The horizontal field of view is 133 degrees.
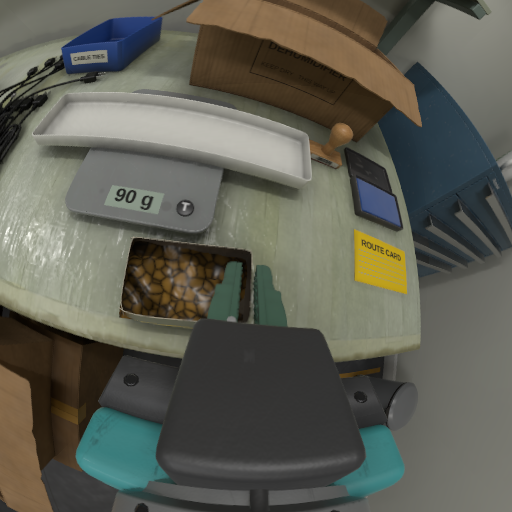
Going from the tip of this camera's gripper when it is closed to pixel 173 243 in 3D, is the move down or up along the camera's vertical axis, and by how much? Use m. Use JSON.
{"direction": "up", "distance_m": 0.024}

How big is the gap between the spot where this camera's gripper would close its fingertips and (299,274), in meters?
0.10

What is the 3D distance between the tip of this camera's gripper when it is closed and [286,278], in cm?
8.2

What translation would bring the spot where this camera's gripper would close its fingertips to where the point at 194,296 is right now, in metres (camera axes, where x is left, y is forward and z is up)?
(0.047, 0.014, -0.021)

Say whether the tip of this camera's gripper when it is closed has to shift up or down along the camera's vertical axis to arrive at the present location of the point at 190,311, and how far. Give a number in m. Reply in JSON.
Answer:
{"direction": "down", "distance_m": 0.033}

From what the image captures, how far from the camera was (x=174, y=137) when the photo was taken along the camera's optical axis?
0.22 metres

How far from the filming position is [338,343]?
237 mm

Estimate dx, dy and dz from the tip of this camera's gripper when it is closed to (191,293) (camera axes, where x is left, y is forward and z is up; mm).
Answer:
(49, 14, -19)

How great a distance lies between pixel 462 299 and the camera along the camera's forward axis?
0.74m

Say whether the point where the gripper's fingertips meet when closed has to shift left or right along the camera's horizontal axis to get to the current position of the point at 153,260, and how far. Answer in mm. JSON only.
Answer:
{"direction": "left", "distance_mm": 81}

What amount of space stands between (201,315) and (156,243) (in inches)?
2.95

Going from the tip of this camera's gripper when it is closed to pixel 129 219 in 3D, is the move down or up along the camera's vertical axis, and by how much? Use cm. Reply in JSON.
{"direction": "up", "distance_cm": 4.8}

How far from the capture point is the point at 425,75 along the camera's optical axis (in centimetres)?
34.4

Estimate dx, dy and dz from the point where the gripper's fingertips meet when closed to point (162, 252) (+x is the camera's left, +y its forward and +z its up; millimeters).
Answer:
(77, 14, 16)

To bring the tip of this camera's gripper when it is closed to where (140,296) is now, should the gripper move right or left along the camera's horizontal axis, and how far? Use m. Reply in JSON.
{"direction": "left", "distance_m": 0.089}

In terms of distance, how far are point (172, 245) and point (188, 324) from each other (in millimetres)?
72

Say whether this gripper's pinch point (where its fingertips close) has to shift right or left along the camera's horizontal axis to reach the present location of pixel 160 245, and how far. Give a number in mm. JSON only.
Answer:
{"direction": "left", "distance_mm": 79}

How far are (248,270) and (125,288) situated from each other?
113mm

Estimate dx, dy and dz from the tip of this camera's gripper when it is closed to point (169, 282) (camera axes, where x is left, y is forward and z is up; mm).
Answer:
(69, 12, -10)

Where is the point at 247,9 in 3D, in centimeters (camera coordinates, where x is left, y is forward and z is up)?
(1.0, 14.0, 29.1)
